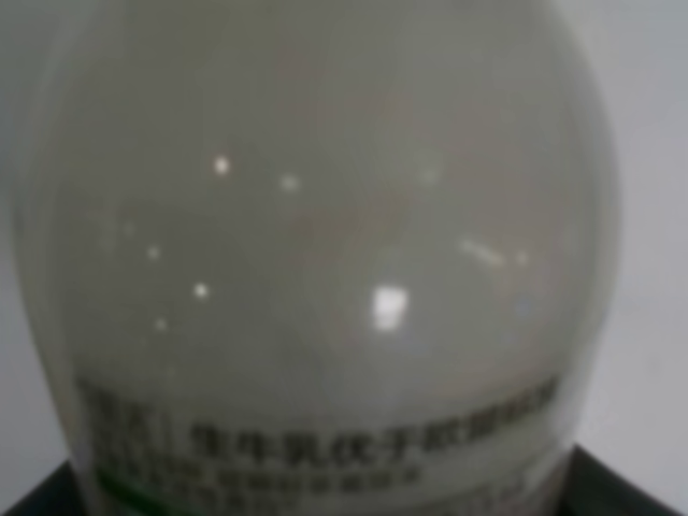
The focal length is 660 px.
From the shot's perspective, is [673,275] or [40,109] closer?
[40,109]

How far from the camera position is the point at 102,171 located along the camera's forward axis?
0.192m

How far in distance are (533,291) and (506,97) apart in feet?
0.195

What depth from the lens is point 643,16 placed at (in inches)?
8.34

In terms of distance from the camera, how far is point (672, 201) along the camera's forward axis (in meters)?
0.219

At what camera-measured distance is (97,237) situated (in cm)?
19.2

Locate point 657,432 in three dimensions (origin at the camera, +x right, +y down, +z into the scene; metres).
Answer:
(0.104, 0.055, 0.226)

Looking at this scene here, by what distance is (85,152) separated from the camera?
192 mm

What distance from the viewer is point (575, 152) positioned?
0.200m

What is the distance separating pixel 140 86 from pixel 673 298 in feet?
0.597

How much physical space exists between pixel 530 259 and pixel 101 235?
0.128m

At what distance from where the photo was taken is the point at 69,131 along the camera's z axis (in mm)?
190

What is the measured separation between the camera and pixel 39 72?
19.1cm

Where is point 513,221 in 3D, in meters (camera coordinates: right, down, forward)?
(0.050, -0.015, 0.202)

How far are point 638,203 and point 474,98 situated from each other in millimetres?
66

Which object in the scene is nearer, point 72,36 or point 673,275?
point 72,36

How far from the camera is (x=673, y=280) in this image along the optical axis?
0.726ft

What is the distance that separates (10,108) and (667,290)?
21.4 cm

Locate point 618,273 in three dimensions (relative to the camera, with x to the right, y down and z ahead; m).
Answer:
(0.086, 0.001, 0.212)

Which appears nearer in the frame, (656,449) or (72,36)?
(72,36)

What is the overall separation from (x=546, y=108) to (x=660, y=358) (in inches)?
3.68
